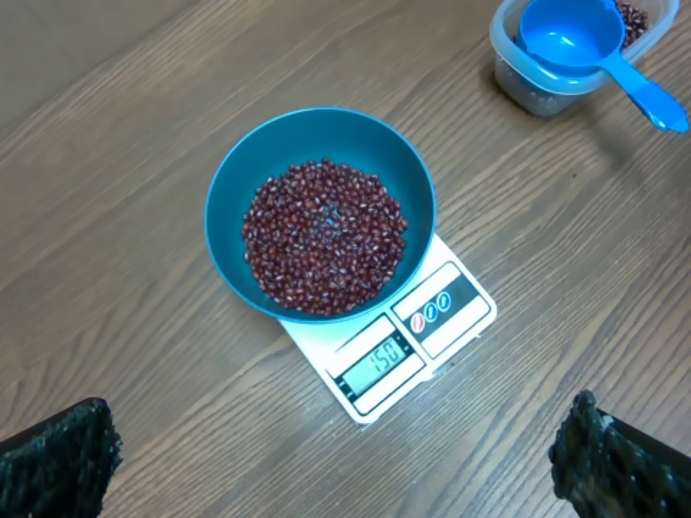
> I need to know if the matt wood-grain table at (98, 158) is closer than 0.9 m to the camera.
Yes
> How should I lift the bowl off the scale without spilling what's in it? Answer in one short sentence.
Grip it securely by the rim and lift it straight up slowly, keeping it level.
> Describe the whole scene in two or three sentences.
A blue bowl of small dark red beans sits on a white digital scale on a wood-grain surface. In the top right corner, a blue scoop rests on a clear plastic container holding more of the beans. Two dark, textured gripper fingers reach in from the bottom corners.
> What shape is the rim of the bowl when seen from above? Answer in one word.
Round
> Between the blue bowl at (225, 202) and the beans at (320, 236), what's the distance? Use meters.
0.080 m
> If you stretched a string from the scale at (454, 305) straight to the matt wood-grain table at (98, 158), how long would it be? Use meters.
The distance is about 0.387 m.
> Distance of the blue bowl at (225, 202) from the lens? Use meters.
It's 0.362 m away.
